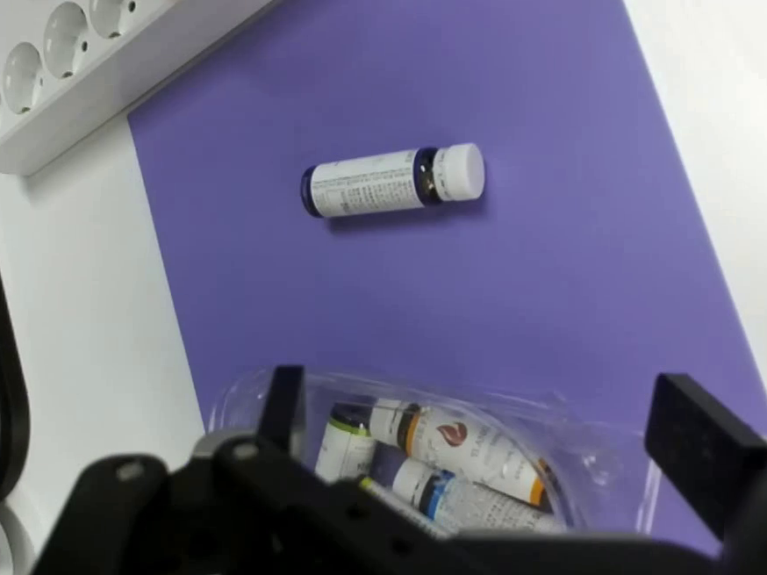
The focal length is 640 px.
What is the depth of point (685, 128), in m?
0.229
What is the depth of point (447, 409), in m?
0.260
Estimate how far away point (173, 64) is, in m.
0.348
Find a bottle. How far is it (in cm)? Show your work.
Position in the image: (425, 176)
Opposite edges: (301, 194), (483, 168)
Size in pixels = sqrt((483 - 301)^2 + (194 - 168)^2) = 184 px
Physical size ≈ 8.1 cm
Depth = focal length * physical size / size in pixels = 640 * 8.1 / 184 = 28.2 cm
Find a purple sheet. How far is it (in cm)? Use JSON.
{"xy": [542, 288], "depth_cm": 25.7}
